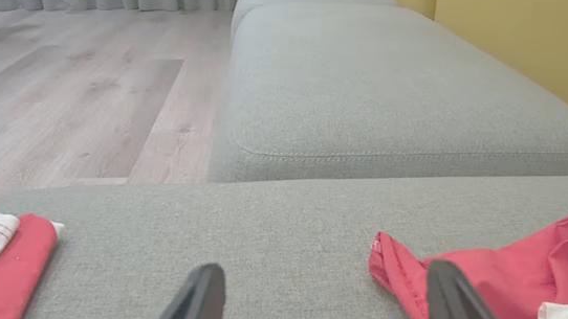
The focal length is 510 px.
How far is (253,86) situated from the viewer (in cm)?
83.9

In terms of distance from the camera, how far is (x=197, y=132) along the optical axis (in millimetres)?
1643

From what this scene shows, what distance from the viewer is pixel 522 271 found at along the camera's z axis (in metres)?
0.31

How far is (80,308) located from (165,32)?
9.662ft

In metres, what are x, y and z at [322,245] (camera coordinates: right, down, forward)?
(0.028, 0.061, 0.362)

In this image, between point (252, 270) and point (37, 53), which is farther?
point (37, 53)

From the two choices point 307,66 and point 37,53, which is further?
point 37,53

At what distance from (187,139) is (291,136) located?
98.0cm

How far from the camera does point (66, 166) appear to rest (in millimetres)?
1411

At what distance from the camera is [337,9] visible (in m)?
1.43

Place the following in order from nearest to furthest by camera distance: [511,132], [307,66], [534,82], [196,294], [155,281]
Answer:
1. [196,294]
2. [155,281]
3. [511,132]
4. [307,66]
5. [534,82]

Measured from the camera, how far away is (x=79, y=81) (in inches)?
84.03

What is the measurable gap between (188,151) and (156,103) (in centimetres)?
46.2

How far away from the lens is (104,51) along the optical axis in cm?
261.7

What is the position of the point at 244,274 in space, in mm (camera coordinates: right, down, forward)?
(-26, 76, 333)

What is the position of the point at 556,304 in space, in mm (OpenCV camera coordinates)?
(140, 74, 245)

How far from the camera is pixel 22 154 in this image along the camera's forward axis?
1485 mm

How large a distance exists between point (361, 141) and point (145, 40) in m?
2.44

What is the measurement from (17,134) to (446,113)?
4.512 ft

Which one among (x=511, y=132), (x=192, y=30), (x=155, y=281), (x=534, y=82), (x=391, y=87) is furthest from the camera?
(x=192, y=30)

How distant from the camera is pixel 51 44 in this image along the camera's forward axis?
276.5 centimetres

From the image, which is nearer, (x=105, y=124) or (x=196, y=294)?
(x=196, y=294)

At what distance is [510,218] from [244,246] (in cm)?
21.2
